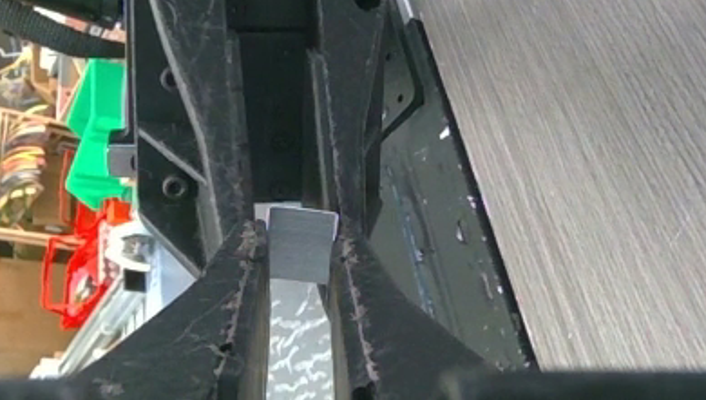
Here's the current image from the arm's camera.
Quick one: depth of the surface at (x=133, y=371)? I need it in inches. Estimated at 3.1 in.
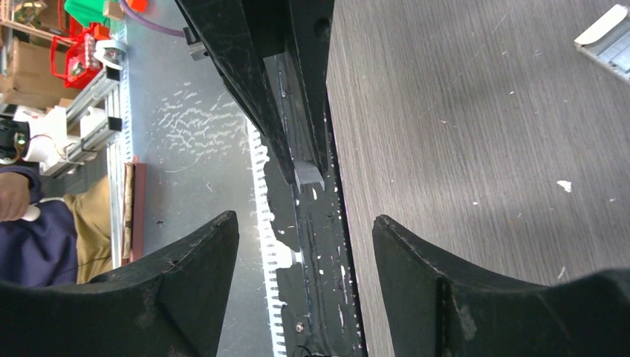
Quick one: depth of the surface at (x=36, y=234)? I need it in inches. Estimated at 34.4 in.
